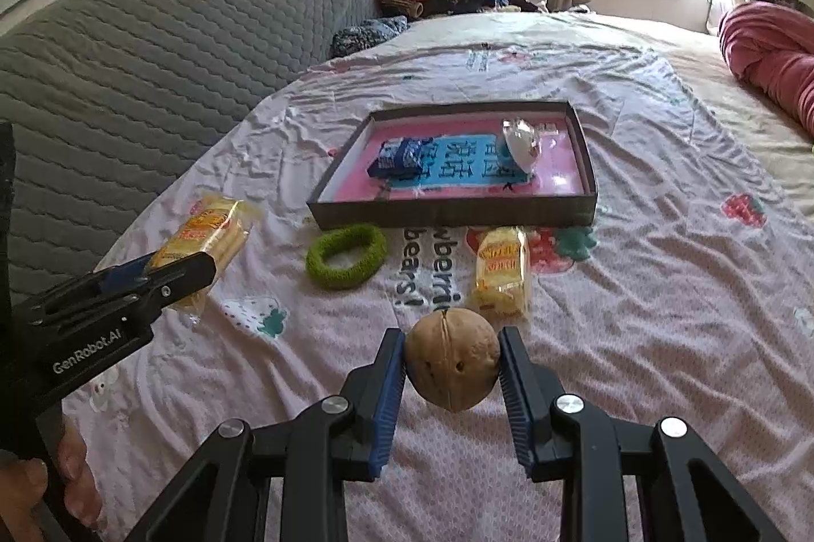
Q1. will need to grip the brown walnut at [452, 368], how wide is it
(A) 3 centimeters
(B) 2 centimeters
A1. (A)

